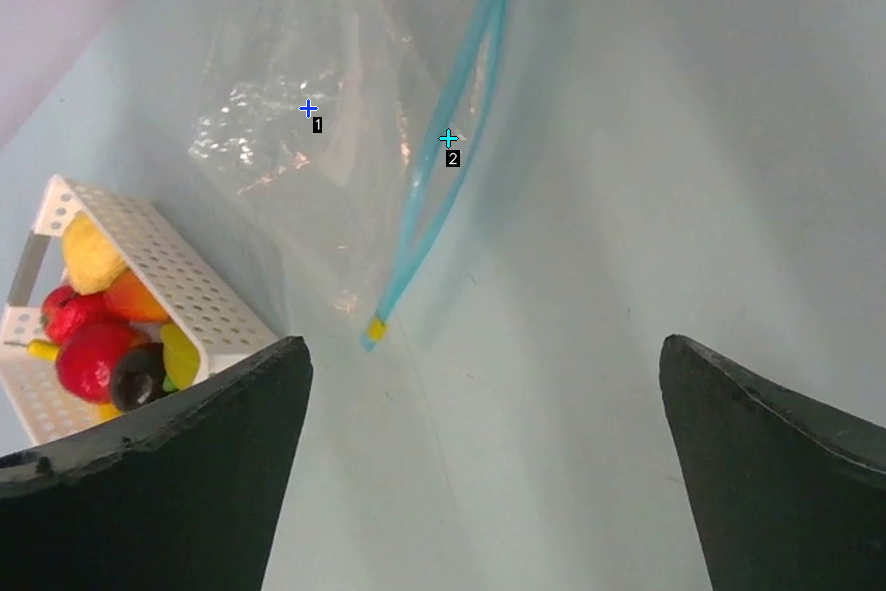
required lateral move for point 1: Left.
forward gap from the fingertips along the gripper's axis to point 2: 25 cm.
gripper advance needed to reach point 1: 32 cm.
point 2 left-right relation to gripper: Left.
